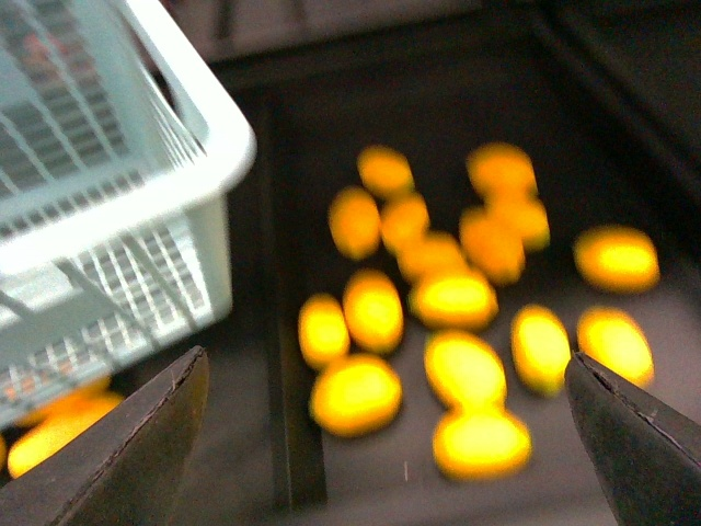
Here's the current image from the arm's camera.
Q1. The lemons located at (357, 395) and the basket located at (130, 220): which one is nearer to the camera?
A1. the basket

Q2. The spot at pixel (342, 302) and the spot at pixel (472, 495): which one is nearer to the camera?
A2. the spot at pixel (472, 495)

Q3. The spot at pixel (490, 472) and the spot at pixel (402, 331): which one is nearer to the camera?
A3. the spot at pixel (490, 472)

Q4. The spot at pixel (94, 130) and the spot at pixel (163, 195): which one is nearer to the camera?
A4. the spot at pixel (163, 195)

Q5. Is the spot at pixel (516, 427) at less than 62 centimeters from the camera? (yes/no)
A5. yes

